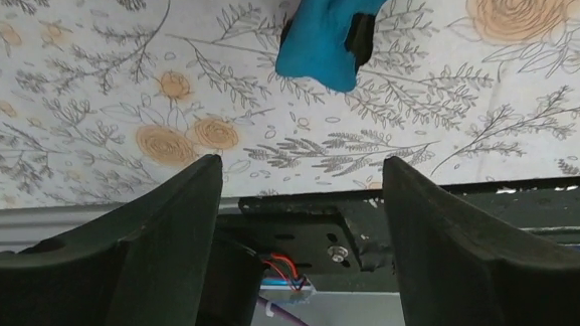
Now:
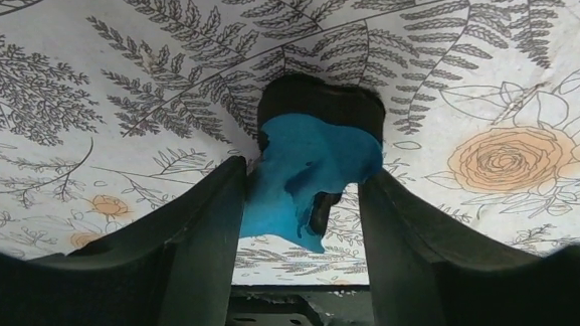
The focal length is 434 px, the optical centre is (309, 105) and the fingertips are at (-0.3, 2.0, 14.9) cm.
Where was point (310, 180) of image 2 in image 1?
out of view
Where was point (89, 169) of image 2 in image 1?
[163, 38]
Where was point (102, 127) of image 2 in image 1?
out of view
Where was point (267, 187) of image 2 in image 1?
[311, 7]
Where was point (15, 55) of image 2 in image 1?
out of view
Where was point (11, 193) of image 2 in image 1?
[95, 75]
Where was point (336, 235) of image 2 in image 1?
[370, 114]
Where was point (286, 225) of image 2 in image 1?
[325, 63]
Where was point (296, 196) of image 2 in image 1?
[336, 14]
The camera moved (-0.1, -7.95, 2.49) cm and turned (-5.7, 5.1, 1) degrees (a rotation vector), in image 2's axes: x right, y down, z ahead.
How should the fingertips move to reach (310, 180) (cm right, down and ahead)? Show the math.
In image 1: out of view, so can't triangulate
Depth ~ 13.0 cm
Right of the camera = (x - centre x) * depth / focal length = (310 - 309) * 13.0 / 434 = 0.0 cm
Down from the camera = (y - centre y) * depth / focal length = (180 - 105) * 13.0 / 434 = 2.2 cm
From the fingertips = (right, down, depth) - fingertips = (0.0, 2.2, 13.0) - (-0.3, 2.0, 14.9) = (0.3, 0.2, -1.9) cm
Would the fingertips close on that exact spot? maybe
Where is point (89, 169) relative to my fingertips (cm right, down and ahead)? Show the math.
In image 1: (163, 38)
Lens distortion: small
With the camera's turn undone = (163, 38) rotated by (5.7, -5.1, -1) degrees = (113, -7)
Disparity in y = -7 - 169 = -176 px
Pixels from centre = -7 - 105 = -112 px
Depth = (focal length * move down - pixels from centre * move ahead) / disparity = (434 * (-7.95) - (-112) * 2.49) / (-176) = (-3450.3 - (-278.88)) / (-176) = -3171.42 / (-176) = 18.0 cm
Right of the camera = (x - centre x) * depth / focal length = (89 - 309) * 18.0 / 434 = -9.1 cm
Down from the camera = (y - centre y) * depth / focal length = (169 - 105) * 18.0 / 434 = 2.7 cm
From the fingertips = (right, down, depth) - fingertips = (-9.1, 2.7, 18.0) - (-0.3, 2.0, 14.9) = (-8.8, 0.7, 3.1) cm
Would the fingertips close on that exact spot? no
